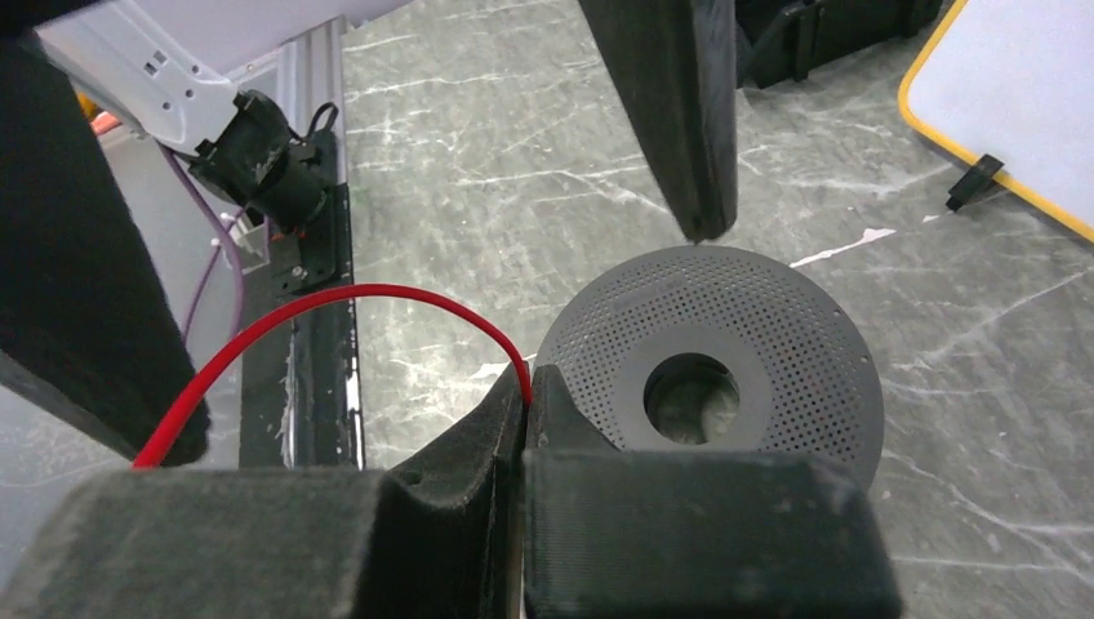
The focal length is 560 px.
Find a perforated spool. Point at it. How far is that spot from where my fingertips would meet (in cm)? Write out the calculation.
Where the fingertips would meet: at (535, 377), depth ≈ 14.9 cm
Perforated spool: at (705, 299), depth ≈ 34.4 cm
Ahead = object depth − fingertip depth = 34.4 − 14.9 = 19.5 cm
Right of the fingertips ≈ 9.6 cm
Down from the fingertips ≈ -2.3 cm
Total distance = √(ahead² + right² + down²) = √(19.5² + 9.6² + (-2.3)²) = 21.9 cm
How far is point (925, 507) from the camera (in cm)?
32.4
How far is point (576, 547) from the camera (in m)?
0.03
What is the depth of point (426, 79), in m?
0.61
